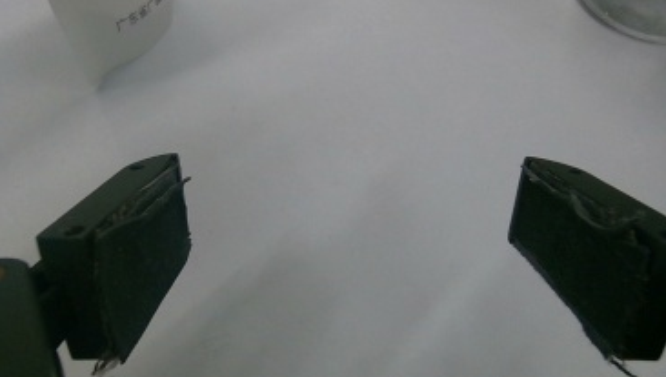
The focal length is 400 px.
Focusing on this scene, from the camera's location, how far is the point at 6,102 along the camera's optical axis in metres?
0.159

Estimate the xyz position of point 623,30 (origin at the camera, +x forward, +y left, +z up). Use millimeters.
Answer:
(242, -176, 96)

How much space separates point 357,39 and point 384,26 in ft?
0.067

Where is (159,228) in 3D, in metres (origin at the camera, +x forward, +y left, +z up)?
(0.081, 0.036, -0.008)

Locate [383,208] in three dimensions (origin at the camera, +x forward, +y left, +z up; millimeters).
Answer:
(157, -20, -8)

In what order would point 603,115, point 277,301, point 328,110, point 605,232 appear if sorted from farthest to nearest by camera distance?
1. point 603,115
2. point 328,110
3. point 277,301
4. point 605,232

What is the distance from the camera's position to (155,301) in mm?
81

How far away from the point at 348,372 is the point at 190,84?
13.7cm

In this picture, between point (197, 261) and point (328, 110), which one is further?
point (328, 110)

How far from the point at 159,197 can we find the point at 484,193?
0.132 m

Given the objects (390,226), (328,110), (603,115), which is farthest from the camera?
(603,115)

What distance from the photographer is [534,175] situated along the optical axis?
0.089 metres

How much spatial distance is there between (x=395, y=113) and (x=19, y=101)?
16.2 centimetres

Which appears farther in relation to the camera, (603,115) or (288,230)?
(603,115)

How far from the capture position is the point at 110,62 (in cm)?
16.8

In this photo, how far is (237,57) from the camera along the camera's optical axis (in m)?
0.190

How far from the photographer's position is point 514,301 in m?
0.145

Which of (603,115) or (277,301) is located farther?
(603,115)

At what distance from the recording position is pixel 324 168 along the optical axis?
6.43 inches

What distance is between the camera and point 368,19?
21.9 centimetres

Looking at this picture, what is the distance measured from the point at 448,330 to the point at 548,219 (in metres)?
0.067

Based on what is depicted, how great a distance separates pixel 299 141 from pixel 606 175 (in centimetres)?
14.1

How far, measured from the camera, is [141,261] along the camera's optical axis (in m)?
0.076
